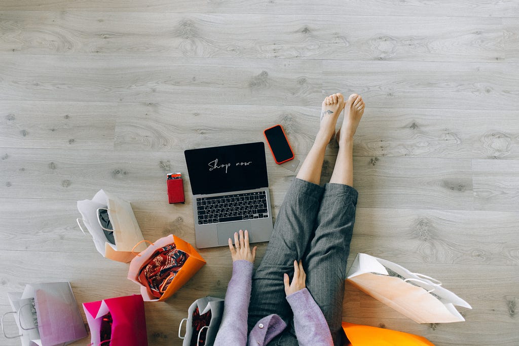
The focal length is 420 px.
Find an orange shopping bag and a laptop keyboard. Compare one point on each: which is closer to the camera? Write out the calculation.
Orange shopping bag: at (173, 275), depth ≈ 148.5 cm
Laptop keyboard: at (232, 207), depth ≈ 167.2 cm
Depths: 148.5 < 167.2
Answer: orange shopping bag
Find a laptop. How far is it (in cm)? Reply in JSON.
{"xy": [229, 193], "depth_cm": 167.5}
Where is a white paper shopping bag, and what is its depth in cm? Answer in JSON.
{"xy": [405, 290], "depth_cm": 137.0}
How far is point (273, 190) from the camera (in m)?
1.730
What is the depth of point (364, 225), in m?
1.701
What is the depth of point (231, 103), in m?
1.801
